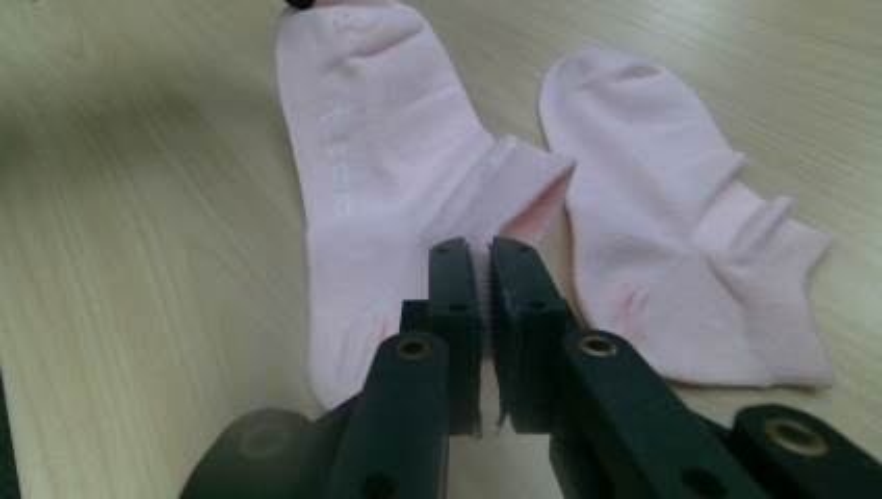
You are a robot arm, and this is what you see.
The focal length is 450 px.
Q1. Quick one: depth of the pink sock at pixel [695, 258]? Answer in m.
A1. roughly 0.166 m

